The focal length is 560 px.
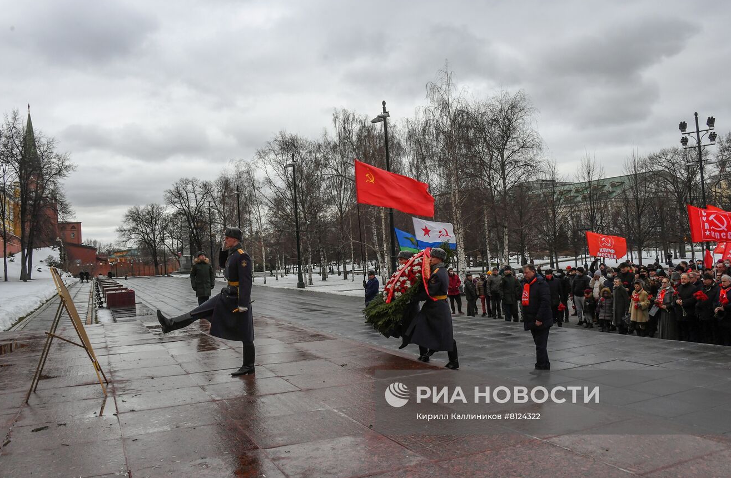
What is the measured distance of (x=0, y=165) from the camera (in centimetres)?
4800

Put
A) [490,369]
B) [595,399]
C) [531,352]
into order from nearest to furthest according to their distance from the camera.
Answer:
[595,399] → [490,369] → [531,352]

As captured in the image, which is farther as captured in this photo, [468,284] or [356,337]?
[468,284]

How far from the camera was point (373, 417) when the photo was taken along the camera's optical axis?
5236mm

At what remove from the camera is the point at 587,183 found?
1853 inches

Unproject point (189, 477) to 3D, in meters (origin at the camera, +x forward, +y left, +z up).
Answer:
(3.91, 1.21, -1.64)

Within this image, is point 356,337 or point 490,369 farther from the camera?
point 356,337

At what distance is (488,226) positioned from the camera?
40.4 meters

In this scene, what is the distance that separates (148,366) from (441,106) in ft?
86.8

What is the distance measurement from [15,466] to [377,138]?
3595 centimetres

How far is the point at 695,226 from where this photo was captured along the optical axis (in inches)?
653

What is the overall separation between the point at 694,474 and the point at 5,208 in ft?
218

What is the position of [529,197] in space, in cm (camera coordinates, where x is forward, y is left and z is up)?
(4137, -1211, 310)

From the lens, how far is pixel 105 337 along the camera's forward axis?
11.3 meters

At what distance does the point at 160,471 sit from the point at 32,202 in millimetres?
56475

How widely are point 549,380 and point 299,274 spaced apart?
3101cm

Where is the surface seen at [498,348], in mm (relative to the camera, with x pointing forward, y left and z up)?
(10027, -2385, -1961)

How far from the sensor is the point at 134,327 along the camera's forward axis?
42.9ft

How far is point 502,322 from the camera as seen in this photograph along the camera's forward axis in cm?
1446

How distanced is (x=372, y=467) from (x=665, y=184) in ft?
167

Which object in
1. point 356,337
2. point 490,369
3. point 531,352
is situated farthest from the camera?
point 356,337

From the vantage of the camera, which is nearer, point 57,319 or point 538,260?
point 57,319

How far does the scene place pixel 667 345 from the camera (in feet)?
32.0
